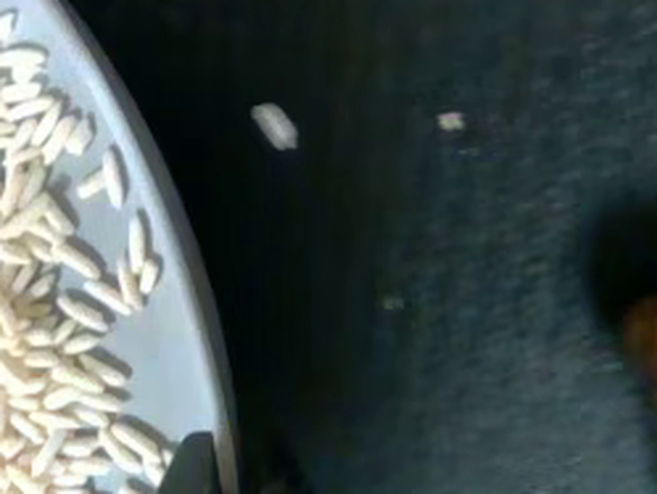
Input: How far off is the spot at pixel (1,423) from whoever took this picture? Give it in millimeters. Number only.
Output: 113
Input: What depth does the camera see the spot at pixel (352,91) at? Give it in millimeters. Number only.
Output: 109
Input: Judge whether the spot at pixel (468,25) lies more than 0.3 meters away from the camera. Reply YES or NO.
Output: NO.
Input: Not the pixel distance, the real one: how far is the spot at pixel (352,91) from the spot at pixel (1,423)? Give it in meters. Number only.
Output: 0.064
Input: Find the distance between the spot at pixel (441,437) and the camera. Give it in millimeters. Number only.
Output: 116
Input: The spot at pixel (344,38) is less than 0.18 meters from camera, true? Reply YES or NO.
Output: YES.
